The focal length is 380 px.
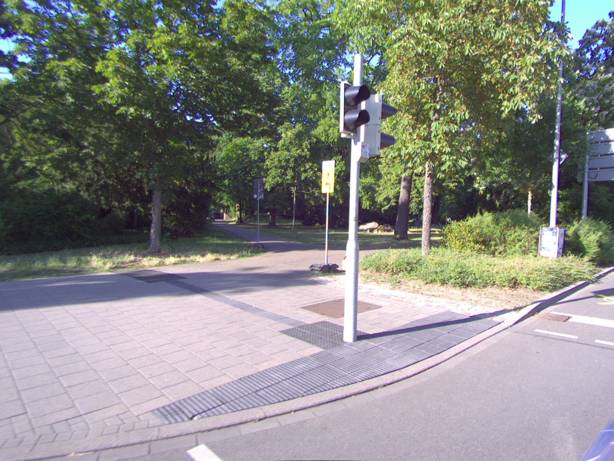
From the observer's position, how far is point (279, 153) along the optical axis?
31.0 metres

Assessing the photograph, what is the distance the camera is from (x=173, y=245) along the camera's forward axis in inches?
636

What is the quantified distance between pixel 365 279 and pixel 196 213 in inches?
592

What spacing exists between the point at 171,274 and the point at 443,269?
6419mm

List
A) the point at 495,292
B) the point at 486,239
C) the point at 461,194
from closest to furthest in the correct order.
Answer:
1. the point at 495,292
2. the point at 486,239
3. the point at 461,194

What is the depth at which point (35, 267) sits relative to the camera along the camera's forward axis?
395 inches

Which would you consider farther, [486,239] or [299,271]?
[486,239]

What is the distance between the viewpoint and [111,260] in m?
11.6

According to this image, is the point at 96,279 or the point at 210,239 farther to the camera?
the point at 210,239

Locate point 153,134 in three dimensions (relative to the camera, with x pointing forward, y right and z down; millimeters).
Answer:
(12973, -5146, -3118)

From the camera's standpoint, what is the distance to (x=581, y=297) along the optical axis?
289 inches

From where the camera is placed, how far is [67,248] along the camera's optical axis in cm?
1436

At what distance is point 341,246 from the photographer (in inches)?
701

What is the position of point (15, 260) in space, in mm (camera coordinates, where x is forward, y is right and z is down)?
(10823, -8036, 801)

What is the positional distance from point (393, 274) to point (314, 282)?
6.56 feet

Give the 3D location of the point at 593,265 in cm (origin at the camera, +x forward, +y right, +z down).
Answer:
(1038, 803, 94)

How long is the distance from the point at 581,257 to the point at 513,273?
17.0 feet

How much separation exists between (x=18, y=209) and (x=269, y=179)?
21493 mm

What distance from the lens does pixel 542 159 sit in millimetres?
15503

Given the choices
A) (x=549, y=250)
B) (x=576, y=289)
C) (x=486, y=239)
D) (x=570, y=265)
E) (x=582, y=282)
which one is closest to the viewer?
(x=576, y=289)

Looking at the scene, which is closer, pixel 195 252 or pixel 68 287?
pixel 68 287

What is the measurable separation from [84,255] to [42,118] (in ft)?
13.0

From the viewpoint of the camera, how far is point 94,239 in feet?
51.9
